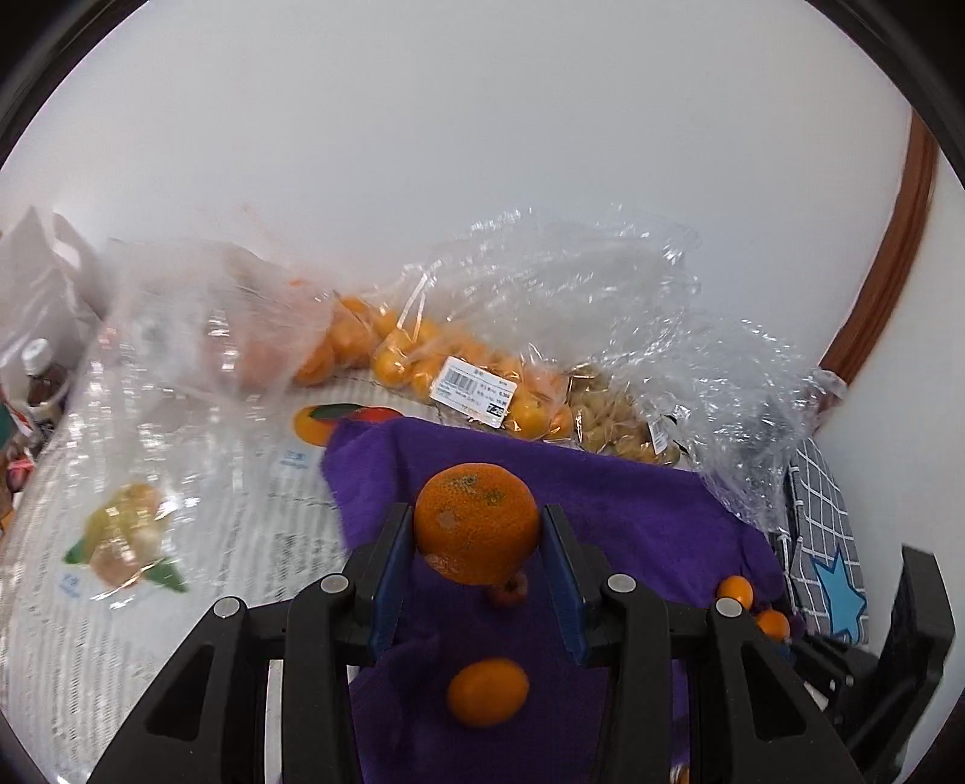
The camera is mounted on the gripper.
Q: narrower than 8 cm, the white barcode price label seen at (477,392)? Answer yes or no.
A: Yes
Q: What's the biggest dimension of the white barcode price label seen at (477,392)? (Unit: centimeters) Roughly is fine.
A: 6
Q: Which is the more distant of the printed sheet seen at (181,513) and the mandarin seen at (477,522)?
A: printed sheet
